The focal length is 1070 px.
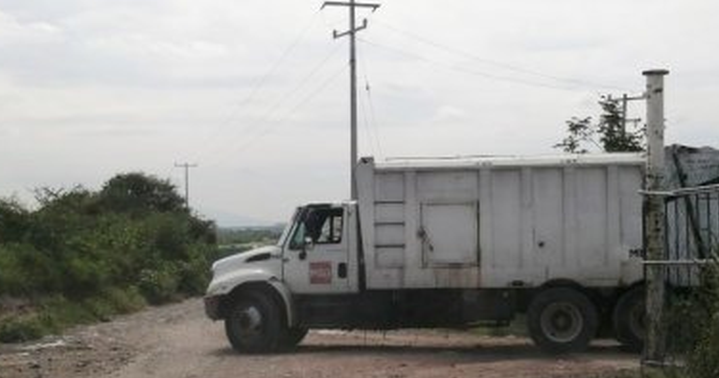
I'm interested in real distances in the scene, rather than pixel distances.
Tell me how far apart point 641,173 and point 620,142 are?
1608 centimetres

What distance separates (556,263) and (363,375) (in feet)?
14.3

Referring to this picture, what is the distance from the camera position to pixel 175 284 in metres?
37.9

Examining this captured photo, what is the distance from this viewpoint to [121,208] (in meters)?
60.3

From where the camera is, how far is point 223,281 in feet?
58.6

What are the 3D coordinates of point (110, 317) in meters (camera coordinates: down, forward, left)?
(3.30, 27.56, 6.40)

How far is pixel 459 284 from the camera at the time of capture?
56.0 feet

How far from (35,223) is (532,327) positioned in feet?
54.8

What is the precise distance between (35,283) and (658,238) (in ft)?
58.7

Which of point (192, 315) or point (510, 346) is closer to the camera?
point (510, 346)

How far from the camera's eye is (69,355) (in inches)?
719

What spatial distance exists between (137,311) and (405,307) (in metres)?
15.3

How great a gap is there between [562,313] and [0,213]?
17.1m

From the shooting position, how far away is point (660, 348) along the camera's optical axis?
11.1 meters

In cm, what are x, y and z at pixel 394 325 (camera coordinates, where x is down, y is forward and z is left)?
(224, 1753, -57)

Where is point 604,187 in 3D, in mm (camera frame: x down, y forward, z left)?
(-31, 16789, -3892)

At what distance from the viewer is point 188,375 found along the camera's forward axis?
14.6 m

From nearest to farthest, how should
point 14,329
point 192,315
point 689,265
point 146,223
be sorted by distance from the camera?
point 689,265 < point 14,329 < point 192,315 < point 146,223

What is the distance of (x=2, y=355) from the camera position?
18163mm

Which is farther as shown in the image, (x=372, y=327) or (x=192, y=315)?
(x=192, y=315)

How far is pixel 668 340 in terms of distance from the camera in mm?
10951

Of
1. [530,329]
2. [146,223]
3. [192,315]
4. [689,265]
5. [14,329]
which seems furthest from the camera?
[146,223]

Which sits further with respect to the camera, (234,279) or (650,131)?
(234,279)
